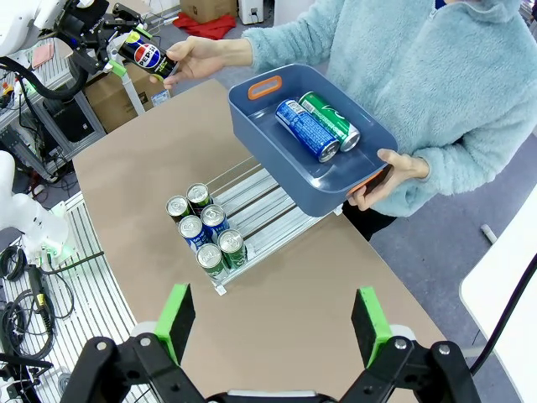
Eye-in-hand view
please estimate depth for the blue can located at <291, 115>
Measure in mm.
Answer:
That's 540 millimeters.
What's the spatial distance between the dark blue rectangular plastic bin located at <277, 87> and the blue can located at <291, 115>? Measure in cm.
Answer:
Around 8.8 centimeters.
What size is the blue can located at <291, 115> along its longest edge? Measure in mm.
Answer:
It measures roughly 140 millimeters.
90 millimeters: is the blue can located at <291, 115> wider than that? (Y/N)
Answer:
N
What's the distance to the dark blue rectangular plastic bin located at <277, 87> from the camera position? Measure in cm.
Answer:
Maybe 58.1 centimeters.
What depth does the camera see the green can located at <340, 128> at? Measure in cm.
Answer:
52.4 centimeters, roughly.
